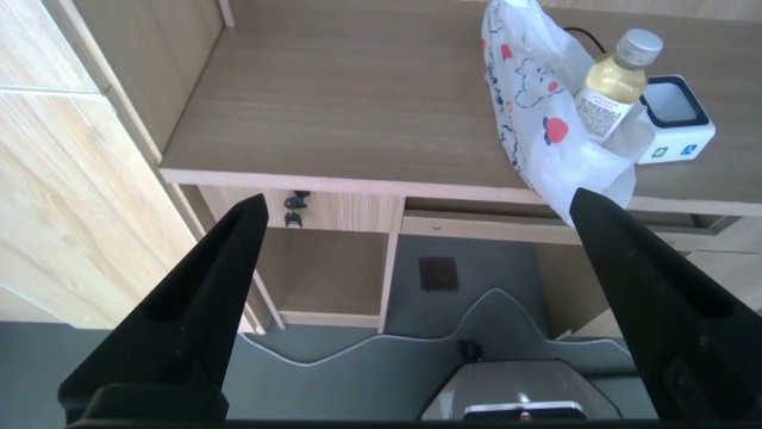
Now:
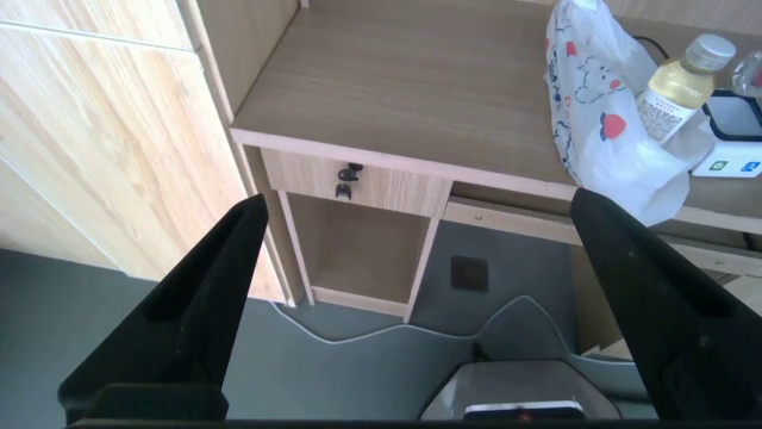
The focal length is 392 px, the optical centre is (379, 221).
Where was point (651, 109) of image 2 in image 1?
[591, 106]
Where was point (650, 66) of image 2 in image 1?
[586, 58]
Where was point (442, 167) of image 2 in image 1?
[392, 185]
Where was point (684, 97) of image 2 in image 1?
[620, 92]
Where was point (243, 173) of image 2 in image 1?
[184, 212]
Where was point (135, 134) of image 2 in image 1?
[52, 184]
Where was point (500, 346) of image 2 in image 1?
[477, 343]
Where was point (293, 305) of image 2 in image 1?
[262, 332]
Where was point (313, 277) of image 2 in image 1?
[279, 302]
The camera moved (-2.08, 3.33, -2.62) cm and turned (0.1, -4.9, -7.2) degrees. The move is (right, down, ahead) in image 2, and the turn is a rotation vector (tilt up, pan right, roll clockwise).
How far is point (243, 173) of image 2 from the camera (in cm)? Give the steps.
Same point in image 1: (184, 212)
Lens distortion: small
With the camera's turn undone = (184, 212) rotated by (-0.1, 4.9, 7.2) degrees = (227, 192)
Disparity in y = 192 − 173 = 19 px
Pixels from centre = 192 − 221 = -29 px
Depth = (focal length × move down − pixels from centre × move ahead) ÷ disparity = (392 × 3.33 − (-29) × (-2.62)) ÷ 19 = (1305.36 − 75.98) ÷ 19 = 1229.38 ÷ 19 = 64.7 cm
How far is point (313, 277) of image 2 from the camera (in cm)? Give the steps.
Same point in image 1: (279, 302)
Lens distortion: small
With the camera's turn undone = (279, 302) rotated by (-0.1, 4.9, 7.2) degrees = (305, 290)
Disparity in y = 290 − 277 = 13 px
Pixels from centre = 290 − 221 = 69 px
Depth = (focal length × move down − pixels from centre × move ahead) ÷ disparity = (392 × 3.33 − 69 × (-2.62)) ÷ 13 = (1305.36 − (-180.78)) ÷ 13 = 1486.14 ÷ 13 = 114.3 cm
